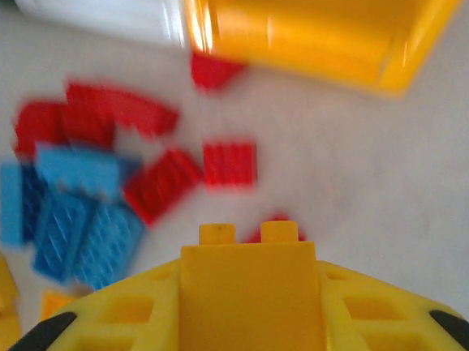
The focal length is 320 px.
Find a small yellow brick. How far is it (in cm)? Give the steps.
Position in the image: (2, 288)
Endpoints: (3, 257), (3, 311)
Size in pixels = 311 - 257 = 54 px
Real size ≈ 4.3 cm
Distance from the camera = focal length × real size / size in pixels = 320 × 4.3 / 54 = 25.5 cm
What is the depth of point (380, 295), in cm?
6.8
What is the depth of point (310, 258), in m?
0.074
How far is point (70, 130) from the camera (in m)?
0.225
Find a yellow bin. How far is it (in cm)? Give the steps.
Position in the image: (331, 42)
Endpoints: (189, 29), (441, 29)
Size in pixels = 441 - 189 = 252 px
Real size ≈ 12.0 cm
Distance from the camera = focal length × real size / size in pixels = 320 × 12.0 / 252 = 15.2 cm
